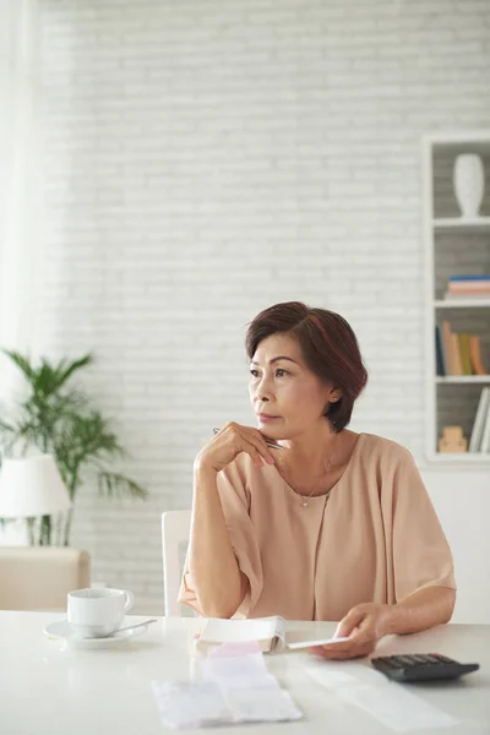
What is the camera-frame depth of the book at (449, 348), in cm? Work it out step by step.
Opposite edges: (445, 320), (454, 375)
Actual span across the line of sight ≈ 23.7 cm
Span in the image = sqrt((454 - 445)^2 + (375 - 320)^2) = 56 px
Focal length ≈ 860 px
Depth = focal length * actual span / span in the image = 860 * 23.7 / 56 = 364.0 cm
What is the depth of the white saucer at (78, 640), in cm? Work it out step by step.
Opposite edges: (44, 629), (148, 628)
Actual span across the line of sight ≈ 17.0 cm
Span in the image = sqrt((148 - 44)^2 + (629 - 628)^2) = 104 px
Depth = focal length * actual span / span in the image = 860 * 17.0 / 104 = 140.6 cm
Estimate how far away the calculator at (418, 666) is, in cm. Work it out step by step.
Opposite edges: (375, 670), (478, 664)
Actual span across the line of sight ≈ 14.2 cm
Span in the image = sqrt((478 - 375)^2 + (670 - 664)^2) = 103 px
Depth = focal length * actual span / span in the image = 860 * 14.2 / 103 = 118.6 cm
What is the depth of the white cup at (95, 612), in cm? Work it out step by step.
Opposite edges: (67, 604), (131, 604)
Actual span across the line of sight ≈ 10.6 cm
Span in the image = 131 - 67 = 64 px
Depth = focal length * actual span / span in the image = 860 * 10.6 / 64 = 142.4 cm
